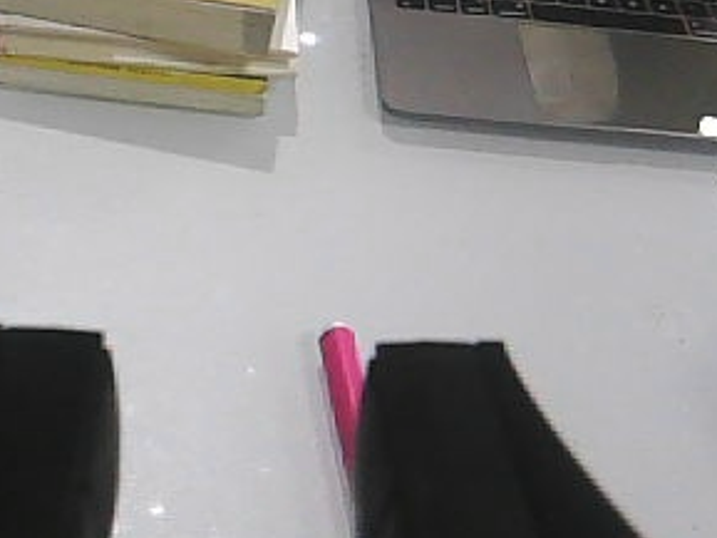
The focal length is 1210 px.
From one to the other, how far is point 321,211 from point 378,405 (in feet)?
1.569

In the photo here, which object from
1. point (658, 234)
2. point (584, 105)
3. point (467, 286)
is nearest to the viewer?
point (467, 286)

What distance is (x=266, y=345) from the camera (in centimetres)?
52.5

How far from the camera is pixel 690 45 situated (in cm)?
71.5

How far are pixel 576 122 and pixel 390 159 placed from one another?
0.106 metres

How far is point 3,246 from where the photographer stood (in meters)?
0.533

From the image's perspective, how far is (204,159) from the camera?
23.35 inches

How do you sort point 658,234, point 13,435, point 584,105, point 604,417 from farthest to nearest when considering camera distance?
point 584,105, point 658,234, point 604,417, point 13,435

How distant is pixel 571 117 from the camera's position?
0.652m

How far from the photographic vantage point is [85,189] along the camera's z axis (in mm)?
564

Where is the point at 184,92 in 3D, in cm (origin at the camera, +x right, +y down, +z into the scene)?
(-8.8, -8.9, 60.7)

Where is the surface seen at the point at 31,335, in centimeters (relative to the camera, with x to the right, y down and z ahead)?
(-3.2, 0.7, 11.6)

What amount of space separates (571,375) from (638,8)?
28.3 cm

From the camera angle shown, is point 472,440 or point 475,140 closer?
point 472,440

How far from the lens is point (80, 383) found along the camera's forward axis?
0.356 ft

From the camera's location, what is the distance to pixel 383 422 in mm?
105

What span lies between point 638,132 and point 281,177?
0.646 feet

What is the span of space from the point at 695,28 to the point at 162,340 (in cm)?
39.3

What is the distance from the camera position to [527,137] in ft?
2.125

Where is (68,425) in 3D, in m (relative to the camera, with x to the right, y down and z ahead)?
(-0.024, 0.013, 0.102)

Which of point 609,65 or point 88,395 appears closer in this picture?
point 88,395

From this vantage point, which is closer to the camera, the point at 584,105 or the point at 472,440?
the point at 472,440

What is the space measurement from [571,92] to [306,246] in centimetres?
19.0
